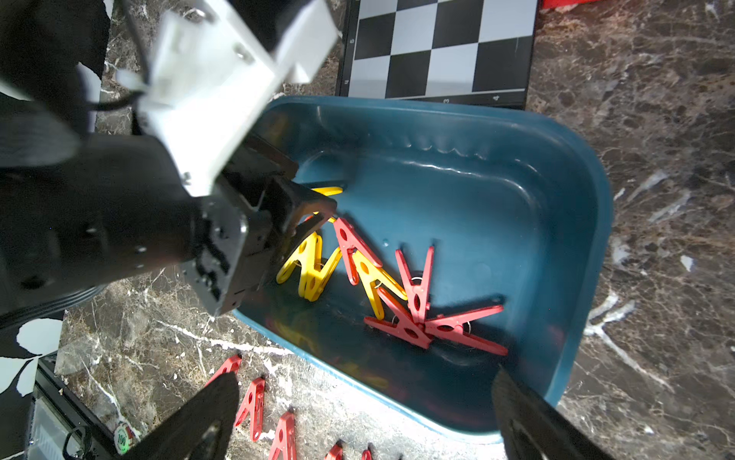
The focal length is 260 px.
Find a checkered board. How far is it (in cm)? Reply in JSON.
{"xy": [425, 50], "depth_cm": 19.1}
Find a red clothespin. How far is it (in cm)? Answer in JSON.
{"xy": [253, 398], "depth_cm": 26.1}
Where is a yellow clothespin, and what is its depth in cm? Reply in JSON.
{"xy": [371, 273], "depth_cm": 21.5}
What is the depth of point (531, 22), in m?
0.16
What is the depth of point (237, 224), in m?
0.11
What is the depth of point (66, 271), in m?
0.08
